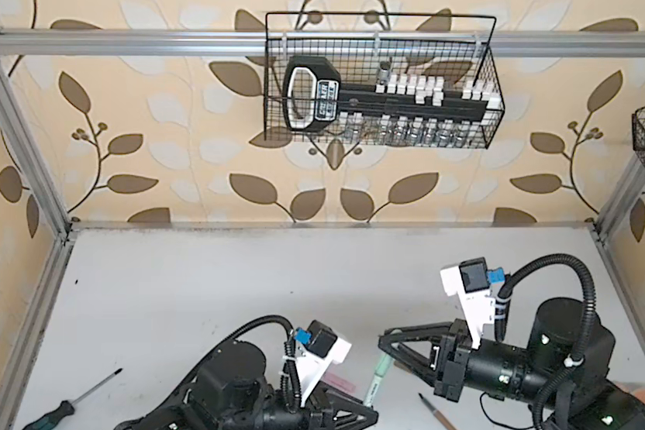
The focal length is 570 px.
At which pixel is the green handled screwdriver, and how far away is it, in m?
(48, 423), 0.920 m
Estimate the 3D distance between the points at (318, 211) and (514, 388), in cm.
72.3
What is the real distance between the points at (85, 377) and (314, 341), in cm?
54.5
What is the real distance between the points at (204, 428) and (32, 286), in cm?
74.7
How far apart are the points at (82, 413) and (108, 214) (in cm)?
46.4
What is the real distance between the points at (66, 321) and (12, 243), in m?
0.176
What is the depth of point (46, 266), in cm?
122.1
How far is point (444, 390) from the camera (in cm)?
59.9
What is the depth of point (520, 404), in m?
0.591
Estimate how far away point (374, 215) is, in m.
1.244
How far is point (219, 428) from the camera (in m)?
0.586
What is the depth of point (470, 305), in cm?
60.7
